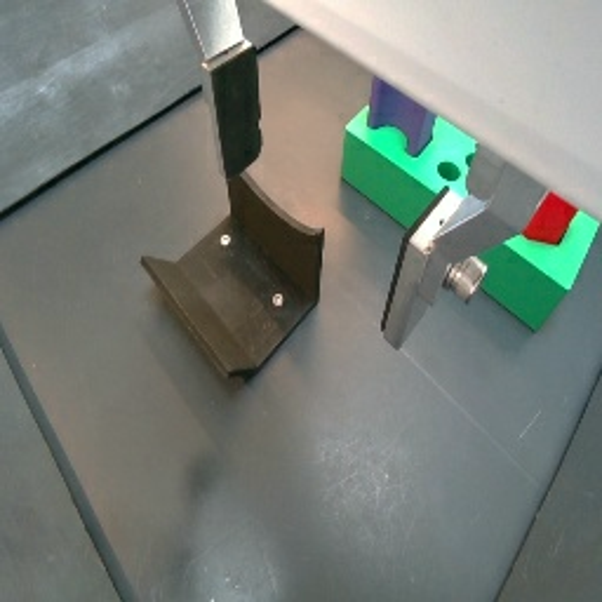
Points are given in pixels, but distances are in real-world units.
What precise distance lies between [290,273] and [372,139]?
135mm

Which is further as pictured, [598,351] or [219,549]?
[598,351]

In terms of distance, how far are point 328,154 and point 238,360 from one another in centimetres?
23.6

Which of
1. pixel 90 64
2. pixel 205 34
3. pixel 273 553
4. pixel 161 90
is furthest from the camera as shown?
pixel 161 90

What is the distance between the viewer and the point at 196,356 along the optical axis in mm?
322

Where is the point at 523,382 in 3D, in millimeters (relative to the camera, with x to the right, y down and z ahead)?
(197, 52, 312)

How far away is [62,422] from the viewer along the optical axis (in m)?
0.296

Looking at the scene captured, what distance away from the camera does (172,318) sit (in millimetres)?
339

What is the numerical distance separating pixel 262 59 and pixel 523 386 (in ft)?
1.483

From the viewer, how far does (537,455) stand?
286 mm

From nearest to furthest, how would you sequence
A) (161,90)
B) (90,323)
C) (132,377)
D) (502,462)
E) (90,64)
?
1. (502,462)
2. (132,377)
3. (90,323)
4. (90,64)
5. (161,90)

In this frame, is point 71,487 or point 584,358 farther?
point 584,358

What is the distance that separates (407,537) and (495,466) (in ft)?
0.272

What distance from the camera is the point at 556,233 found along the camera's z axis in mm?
306

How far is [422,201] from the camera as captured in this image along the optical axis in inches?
13.98

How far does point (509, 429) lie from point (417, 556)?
0.365 feet

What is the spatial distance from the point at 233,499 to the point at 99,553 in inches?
3.77

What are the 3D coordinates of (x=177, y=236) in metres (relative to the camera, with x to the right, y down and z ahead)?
(-0.122, -0.050, 0.382)

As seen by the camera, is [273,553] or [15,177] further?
[15,177]

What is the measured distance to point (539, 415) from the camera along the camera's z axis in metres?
0.299

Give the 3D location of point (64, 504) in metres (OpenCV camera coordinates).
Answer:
(-0.161, 0.107, 0.254)

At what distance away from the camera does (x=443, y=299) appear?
34.8cm

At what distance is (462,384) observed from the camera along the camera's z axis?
0.311 metres
